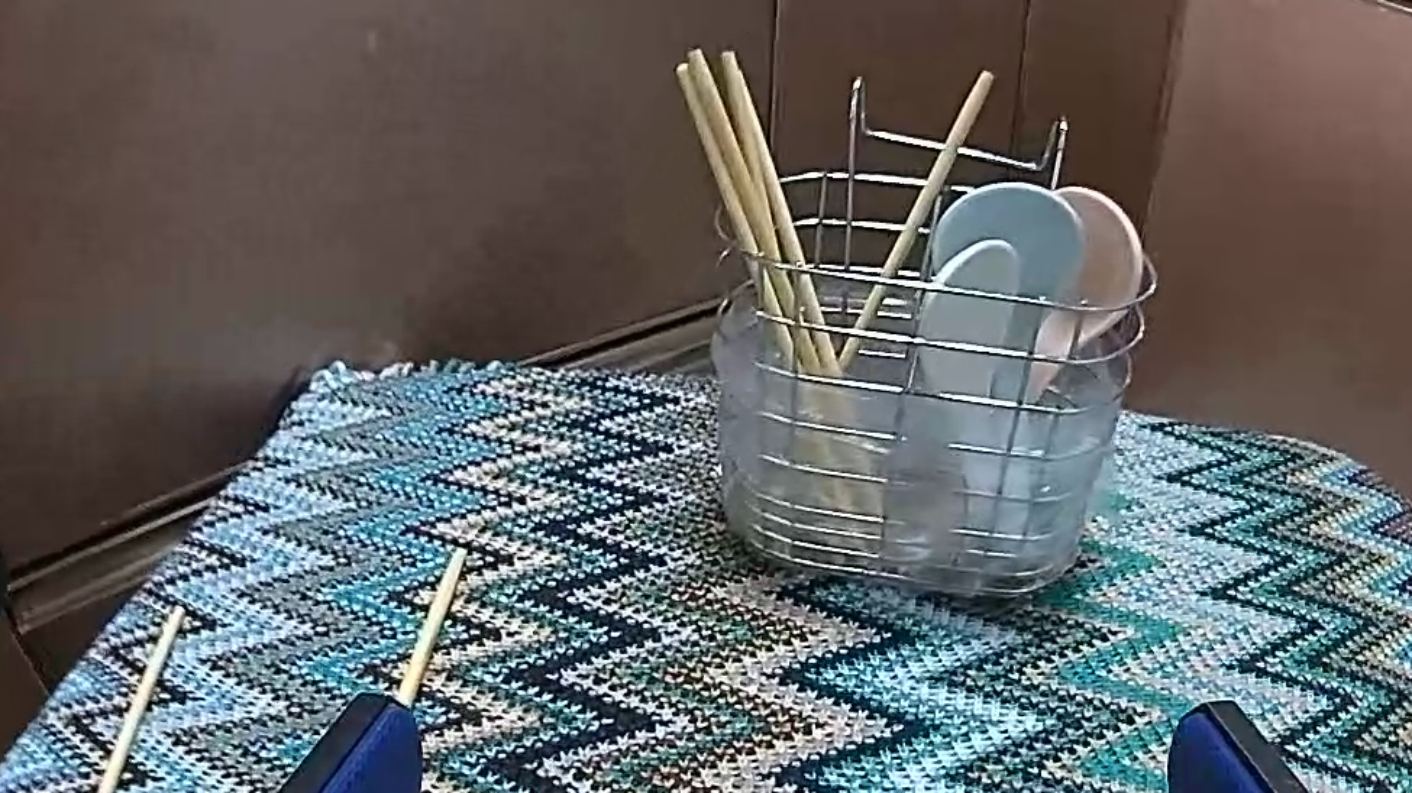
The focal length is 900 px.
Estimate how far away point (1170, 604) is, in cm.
33.4
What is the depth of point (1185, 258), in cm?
99.8
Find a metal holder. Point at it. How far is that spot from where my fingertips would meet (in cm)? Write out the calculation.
Where the fingertips would meet: at (803, 694), depth ≈ 12.9 cm
Metal holder: at (947, 463), depth ≈ 29.8 cm
Forward = object depth - fingertip depth = 29.8 - 12.9 = 16.9 cm
Right of the fingertips ≈ 5.0 cm
Down from the fingertips ≈ -3.1 cm
Straight-line distance = √(forward² + right² + down²) = √(16.9² + 5.0² + (-3.1)²) = 17.9 cm
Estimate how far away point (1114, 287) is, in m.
0.278
